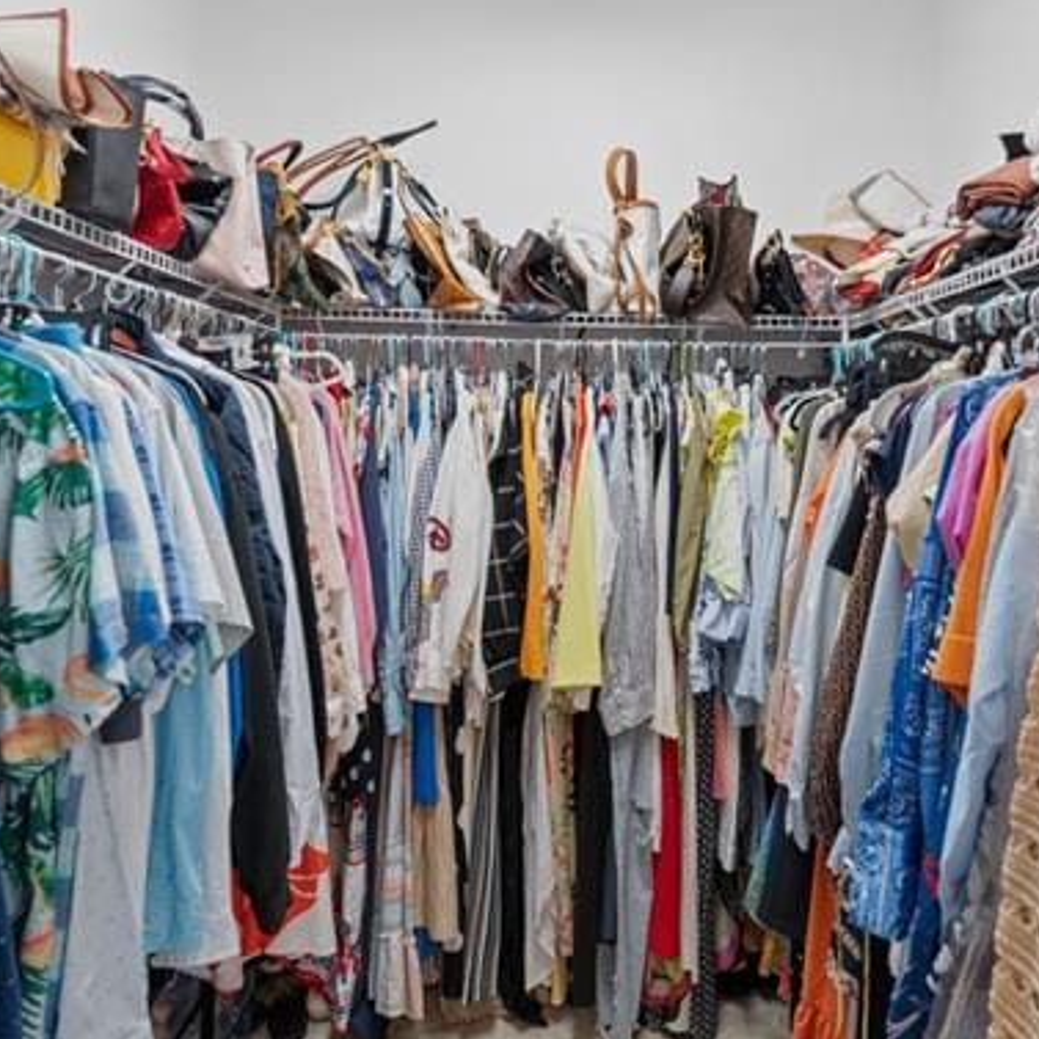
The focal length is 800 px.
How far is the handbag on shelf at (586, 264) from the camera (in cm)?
194.4
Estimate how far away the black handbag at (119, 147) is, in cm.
125.0
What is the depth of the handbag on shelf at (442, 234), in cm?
192.0
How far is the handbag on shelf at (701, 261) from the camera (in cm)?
190.4
